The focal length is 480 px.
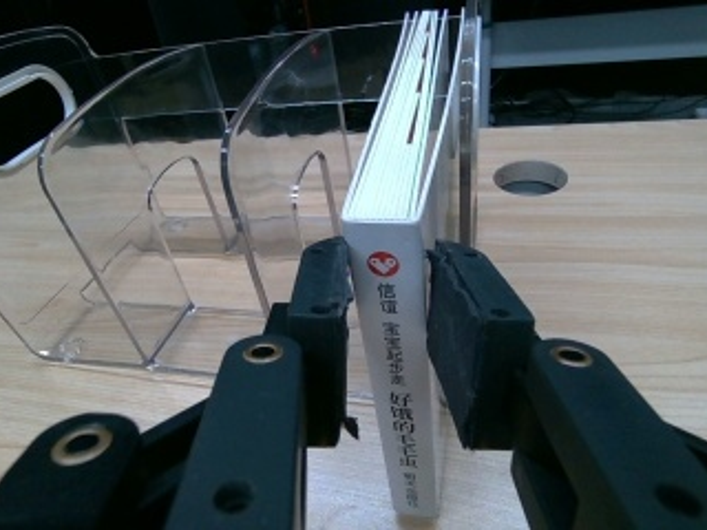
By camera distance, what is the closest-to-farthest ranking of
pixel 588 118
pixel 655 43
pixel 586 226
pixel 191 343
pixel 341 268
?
pixel 341 268 < pixel 191 343 < pixel 586 226 < pixel 655 43 < pixel 588 118

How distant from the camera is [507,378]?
7.6 cm

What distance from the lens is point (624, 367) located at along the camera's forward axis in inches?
8.36

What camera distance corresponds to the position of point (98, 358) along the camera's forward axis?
26.3 cm

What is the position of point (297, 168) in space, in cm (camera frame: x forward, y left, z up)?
(22.2, 2.6, 4.4)

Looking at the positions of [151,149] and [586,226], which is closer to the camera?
[151,149]

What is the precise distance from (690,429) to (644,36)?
5.492 feet

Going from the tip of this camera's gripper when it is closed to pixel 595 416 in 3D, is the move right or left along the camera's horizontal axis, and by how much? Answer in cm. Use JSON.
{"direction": "right", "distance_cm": 2.2}

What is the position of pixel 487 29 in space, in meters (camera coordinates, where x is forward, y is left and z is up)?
(1.543, -0.431, 0.758)

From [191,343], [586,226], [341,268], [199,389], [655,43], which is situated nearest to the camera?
[341,268]

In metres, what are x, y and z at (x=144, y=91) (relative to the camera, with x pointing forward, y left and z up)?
(0.238, 0.104, 0.087)

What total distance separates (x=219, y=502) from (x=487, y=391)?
4.6 cm

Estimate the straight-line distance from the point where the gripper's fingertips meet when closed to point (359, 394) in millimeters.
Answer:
122

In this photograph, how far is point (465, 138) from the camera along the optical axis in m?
0.13

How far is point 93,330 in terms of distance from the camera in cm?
28.2

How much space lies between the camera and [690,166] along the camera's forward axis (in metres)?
0.32

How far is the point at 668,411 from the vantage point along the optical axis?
0.19 m

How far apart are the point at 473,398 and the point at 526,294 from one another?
0.626ft

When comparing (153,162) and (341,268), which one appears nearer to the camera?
(341,268)

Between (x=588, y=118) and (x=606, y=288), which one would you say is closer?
(x=606, y=288)

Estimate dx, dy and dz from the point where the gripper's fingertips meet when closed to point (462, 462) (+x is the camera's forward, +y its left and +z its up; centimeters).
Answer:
(7.7, -3.5, -7.2)

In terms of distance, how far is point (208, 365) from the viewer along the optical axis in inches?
9.79

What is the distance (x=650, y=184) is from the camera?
1.037ft

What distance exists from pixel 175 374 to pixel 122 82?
14.4 centimetres

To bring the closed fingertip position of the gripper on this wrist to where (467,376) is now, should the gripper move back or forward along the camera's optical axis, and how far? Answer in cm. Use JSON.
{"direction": "back", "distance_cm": 3.3}

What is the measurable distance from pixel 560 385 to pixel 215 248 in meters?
0.29

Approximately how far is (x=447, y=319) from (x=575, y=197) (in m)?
0.27
